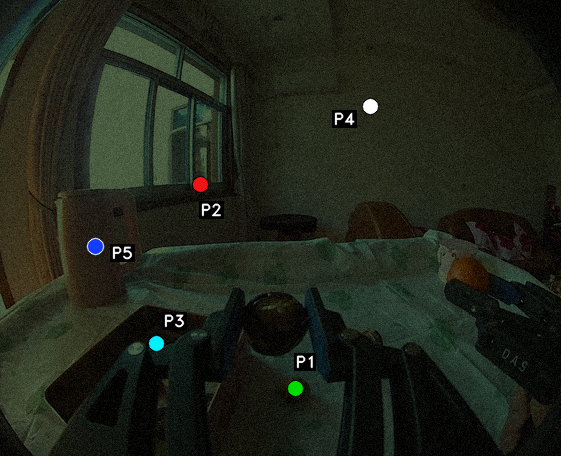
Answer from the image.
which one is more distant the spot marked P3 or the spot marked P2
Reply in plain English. The spot marked P2, I'd say.
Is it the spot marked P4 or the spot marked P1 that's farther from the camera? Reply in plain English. The spot marked P4 is the more distant one.
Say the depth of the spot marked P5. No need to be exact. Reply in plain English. Close to 29cm.
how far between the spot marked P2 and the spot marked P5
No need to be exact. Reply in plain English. approx 173cm
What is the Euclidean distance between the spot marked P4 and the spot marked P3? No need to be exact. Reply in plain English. Close to 285cm.
